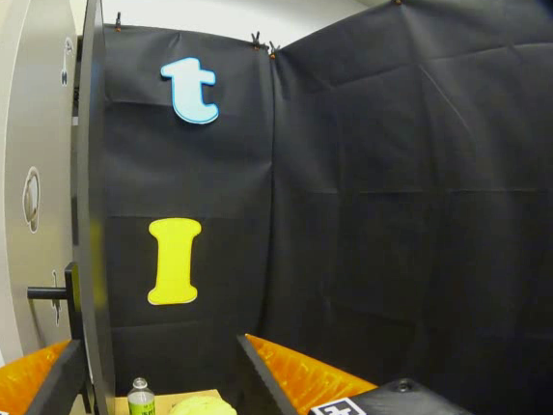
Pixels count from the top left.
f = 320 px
does the spot at pixel (x=307, y=286) sit closer to the lens than the small green bottle seen at (x=141, y=405) does
Answer yes or no. Answer: No.
does the spot at pixel (x=198, y=141) sit closer to the lens than the spot at pixel (x=391, y=77) does
Answer yes or no. Answer: No.
does the spot at pixel (x=179, y=406) sit closer to the lens than the spot at pixel (x=418, y=244) does
Answer yes or no. Answer: Yes.
does the spot at pixel (x=80, y=152) sit closer to the lens than the spot at pixel (x=348, y=237) does
Answer yes or no. Answer: Yes.
Measure the small green bottle seen at (x=141, y=405) to the spot at pixel (x=348, y=237), straight line. Use a full sentence. Answer: The distance separating the small green bottle seen at (x=141, y=405) and the spot at pixel (x=348, y=237) is roughly 0.348 m.
